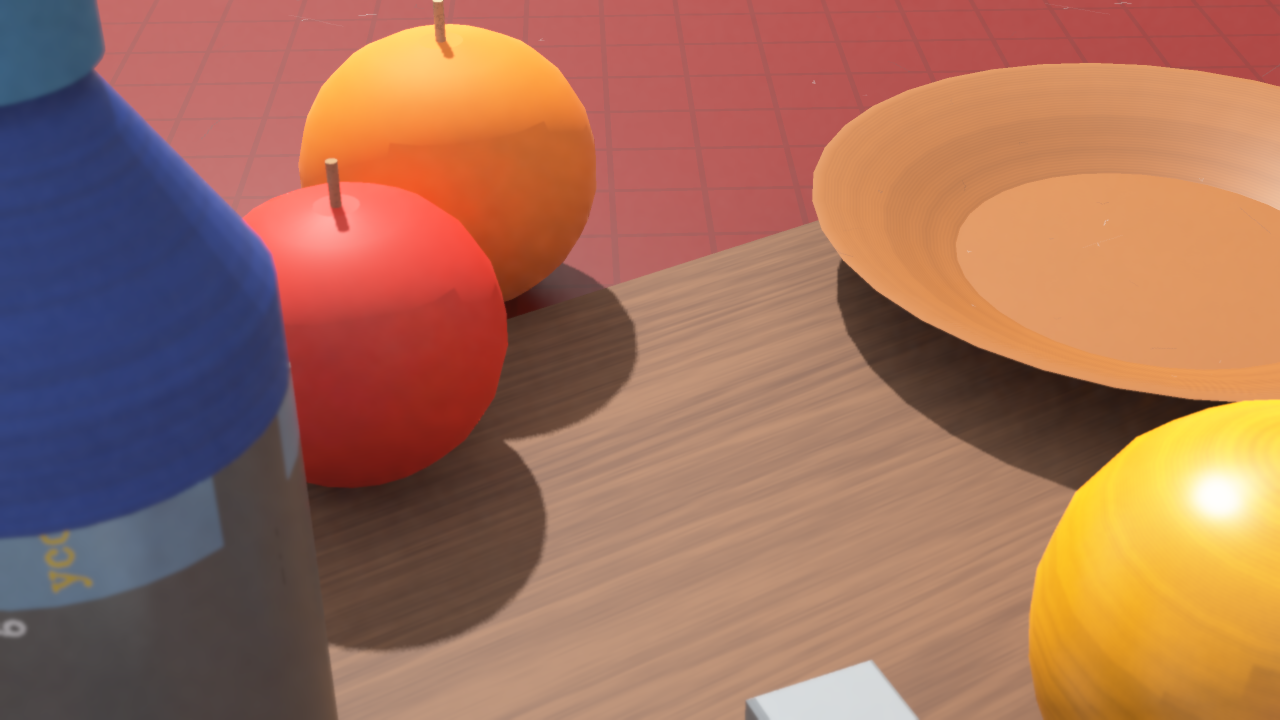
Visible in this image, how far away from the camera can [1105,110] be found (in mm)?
502

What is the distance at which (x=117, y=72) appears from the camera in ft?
1.840

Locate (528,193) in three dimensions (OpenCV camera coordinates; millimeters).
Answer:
(-26, -39, 397)

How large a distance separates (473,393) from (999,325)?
0.449ft

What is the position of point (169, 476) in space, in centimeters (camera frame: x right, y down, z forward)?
(-6.0, 1.5, 21.5)

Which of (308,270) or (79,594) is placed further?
(308,270)

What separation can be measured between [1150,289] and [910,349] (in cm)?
6.8

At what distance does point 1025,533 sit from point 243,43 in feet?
1.132

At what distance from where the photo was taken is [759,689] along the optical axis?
1.045 ft

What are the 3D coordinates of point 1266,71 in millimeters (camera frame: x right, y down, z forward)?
(208, -96, 561)

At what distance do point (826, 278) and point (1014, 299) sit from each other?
0.049 m

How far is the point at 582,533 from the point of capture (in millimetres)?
358

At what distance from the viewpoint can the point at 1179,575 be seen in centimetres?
24.7

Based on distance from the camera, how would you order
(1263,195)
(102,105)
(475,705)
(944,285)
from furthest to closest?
(1263,195)
(944,285)
(475,705)
(102,105)

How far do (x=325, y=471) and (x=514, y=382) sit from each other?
69mm

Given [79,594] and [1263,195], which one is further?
[1263,195]

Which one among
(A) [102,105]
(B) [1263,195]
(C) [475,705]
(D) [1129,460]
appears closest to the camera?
(A) [102,105]

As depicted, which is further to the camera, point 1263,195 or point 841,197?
point 1263,195

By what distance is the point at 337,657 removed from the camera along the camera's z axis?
0.326 meters

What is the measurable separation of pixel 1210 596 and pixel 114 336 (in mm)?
155

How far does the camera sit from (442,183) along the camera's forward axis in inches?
15.31

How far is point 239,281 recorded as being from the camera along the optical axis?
222 millimetres

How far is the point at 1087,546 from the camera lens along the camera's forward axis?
0.865 feet
